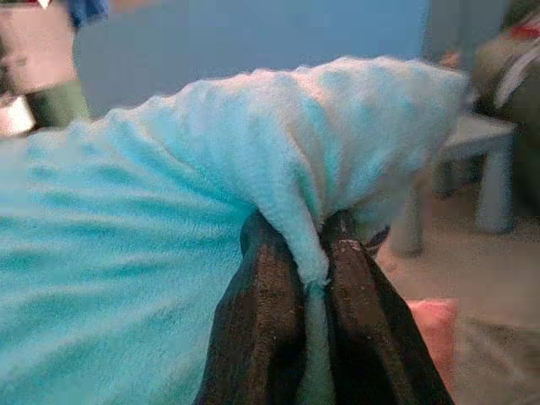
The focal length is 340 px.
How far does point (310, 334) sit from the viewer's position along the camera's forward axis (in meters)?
0.07

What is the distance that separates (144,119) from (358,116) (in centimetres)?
8.5

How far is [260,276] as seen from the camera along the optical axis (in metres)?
0.07

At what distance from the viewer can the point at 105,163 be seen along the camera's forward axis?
0.400ft

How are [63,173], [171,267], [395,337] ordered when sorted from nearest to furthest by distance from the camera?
1. [395,337]
2. [171,267]
3. [63,173]

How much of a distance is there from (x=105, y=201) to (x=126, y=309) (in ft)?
0.13

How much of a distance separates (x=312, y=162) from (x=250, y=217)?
0.071 ft

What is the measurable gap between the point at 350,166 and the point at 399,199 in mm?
28

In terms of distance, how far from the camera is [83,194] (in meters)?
0.12

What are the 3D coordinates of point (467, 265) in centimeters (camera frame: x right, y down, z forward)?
(48.9, 16.3, 85.2)

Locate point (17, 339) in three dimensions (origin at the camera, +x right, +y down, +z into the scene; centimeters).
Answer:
(-6.4, 3.5, 8.7)

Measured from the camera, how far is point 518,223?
0.95 metres

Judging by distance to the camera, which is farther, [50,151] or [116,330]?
[50,151]

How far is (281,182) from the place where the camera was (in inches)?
3.09

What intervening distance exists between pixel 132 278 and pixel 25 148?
0.09 m

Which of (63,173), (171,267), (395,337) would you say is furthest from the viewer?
(63,173)

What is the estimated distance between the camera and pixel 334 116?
9.7 cm

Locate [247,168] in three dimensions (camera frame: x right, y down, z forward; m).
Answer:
(-0.006, -0.008, 0.088)

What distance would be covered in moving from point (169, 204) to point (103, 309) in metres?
0.04

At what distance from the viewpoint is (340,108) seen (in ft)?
0.33

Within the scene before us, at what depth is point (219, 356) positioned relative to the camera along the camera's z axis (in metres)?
0.06

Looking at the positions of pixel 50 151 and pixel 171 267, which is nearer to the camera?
pixel 171 267
